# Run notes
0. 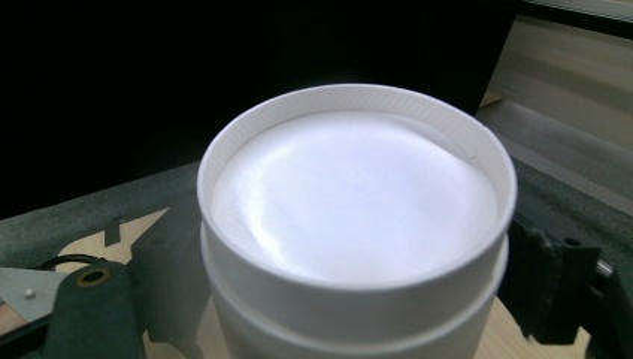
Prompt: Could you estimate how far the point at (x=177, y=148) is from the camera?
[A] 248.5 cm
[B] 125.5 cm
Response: [B] 125.5 cm

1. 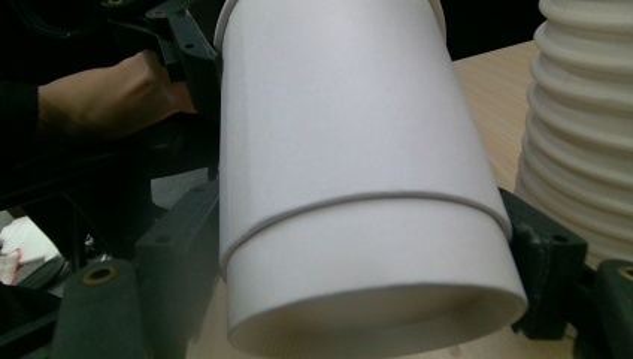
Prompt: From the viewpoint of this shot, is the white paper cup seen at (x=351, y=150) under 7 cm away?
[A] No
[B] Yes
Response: [B] Yes

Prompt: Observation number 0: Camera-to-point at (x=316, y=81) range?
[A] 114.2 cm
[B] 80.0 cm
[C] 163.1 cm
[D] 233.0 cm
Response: [A] 114.2 cm

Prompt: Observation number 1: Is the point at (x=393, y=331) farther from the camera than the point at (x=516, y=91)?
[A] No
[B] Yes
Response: [A] No

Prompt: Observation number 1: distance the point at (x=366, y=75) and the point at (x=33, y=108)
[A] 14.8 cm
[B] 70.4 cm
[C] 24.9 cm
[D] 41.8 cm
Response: [D] 41.8 cm

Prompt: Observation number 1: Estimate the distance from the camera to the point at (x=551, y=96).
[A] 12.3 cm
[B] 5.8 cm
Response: [A] 12.3 cm

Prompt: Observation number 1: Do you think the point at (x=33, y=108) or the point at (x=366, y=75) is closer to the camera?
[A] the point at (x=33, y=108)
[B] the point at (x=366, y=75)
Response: [B] the point at (x=366, y=75)

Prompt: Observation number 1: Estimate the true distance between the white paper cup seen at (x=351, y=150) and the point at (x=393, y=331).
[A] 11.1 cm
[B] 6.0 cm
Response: [B] 6.0 cm

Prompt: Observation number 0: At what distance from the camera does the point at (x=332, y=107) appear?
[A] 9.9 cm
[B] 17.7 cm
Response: [A] 9.9 cm

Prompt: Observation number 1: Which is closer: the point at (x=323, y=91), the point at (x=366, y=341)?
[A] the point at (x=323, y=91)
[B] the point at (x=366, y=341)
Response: [A] the point at (x=323, y=91)

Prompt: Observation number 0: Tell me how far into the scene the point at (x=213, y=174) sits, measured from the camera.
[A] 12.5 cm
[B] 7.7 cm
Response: [B] 7.7 cm

